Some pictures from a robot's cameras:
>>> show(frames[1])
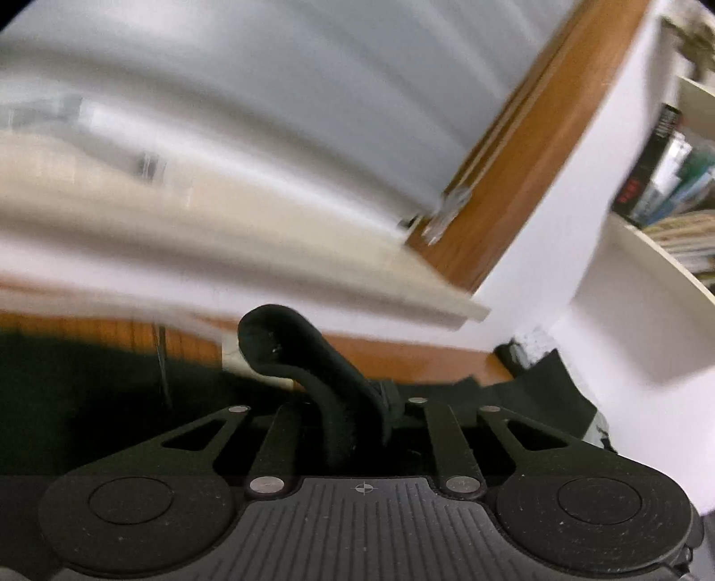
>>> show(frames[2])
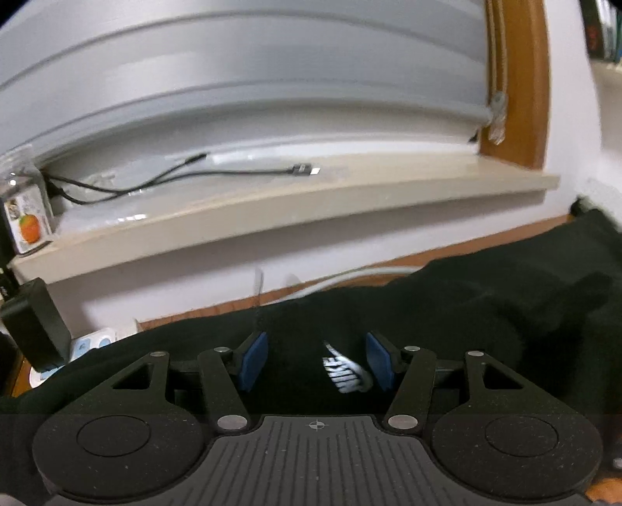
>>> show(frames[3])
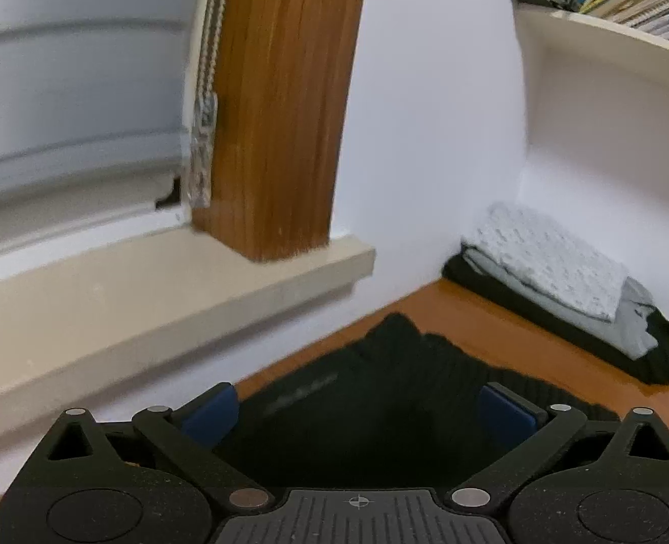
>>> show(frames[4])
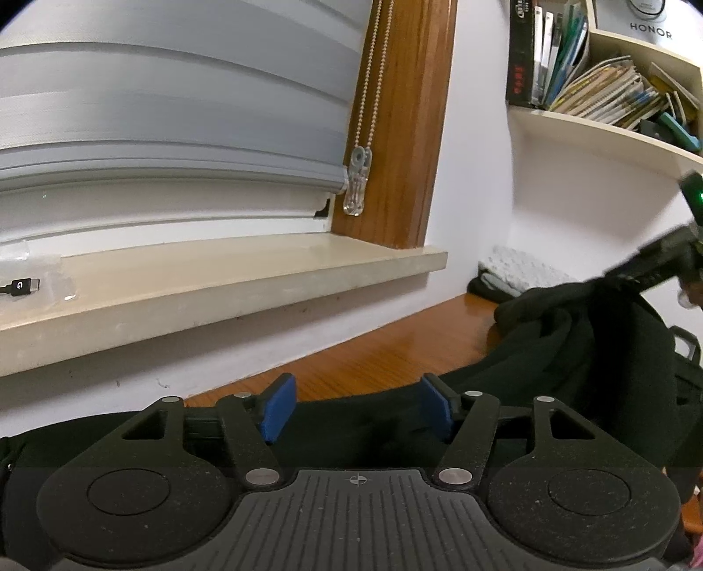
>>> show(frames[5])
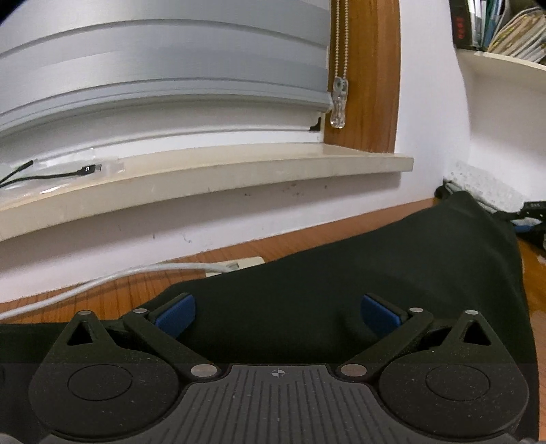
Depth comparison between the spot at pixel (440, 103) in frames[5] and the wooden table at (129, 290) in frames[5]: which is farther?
It's the spot at pixel (440, 103) in frames[5].
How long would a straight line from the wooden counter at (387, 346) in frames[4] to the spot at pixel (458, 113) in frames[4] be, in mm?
415 mm or so.
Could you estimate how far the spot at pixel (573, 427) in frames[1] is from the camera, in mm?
601 mm from the camera.
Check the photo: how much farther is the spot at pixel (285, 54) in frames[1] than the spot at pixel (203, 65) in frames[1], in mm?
The spot at pixel (285, 54) in frames[1] is farther by 31 mm.
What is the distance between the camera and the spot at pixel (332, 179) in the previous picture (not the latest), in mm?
The depth is 387 mm.
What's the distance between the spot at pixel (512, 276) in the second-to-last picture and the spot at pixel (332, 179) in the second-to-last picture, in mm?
It comes to 500 mm.
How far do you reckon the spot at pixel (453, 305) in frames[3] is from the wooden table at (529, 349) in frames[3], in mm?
Somewhere around 125 mm.
